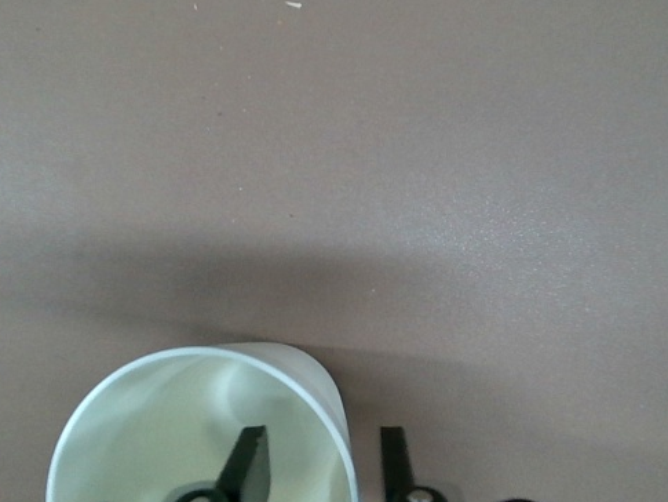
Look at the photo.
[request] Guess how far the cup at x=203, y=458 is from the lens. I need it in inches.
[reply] Around 7.3 inches
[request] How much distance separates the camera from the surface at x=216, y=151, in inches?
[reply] Around 8.1 inches
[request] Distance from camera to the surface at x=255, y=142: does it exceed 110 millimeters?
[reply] Yes
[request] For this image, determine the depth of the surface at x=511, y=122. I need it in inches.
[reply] Around 7.7 inches
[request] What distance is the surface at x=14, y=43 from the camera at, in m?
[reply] Around 0.214 meters
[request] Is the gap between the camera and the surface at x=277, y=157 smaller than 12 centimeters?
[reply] No
